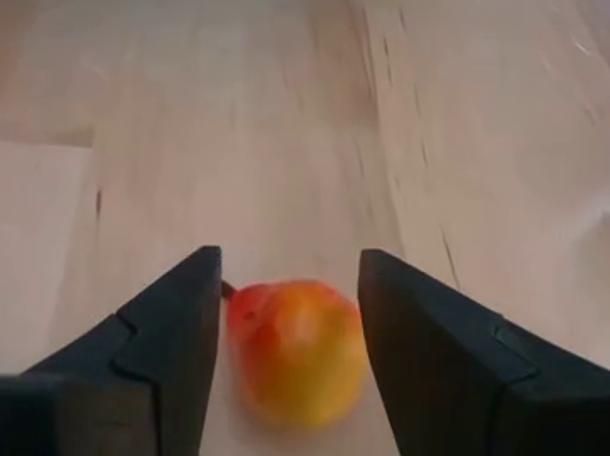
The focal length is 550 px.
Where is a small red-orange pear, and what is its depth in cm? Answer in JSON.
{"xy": [296, 342], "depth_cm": 11.0}
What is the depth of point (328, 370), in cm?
11.0
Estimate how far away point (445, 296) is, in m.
0.08
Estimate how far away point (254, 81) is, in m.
0.19
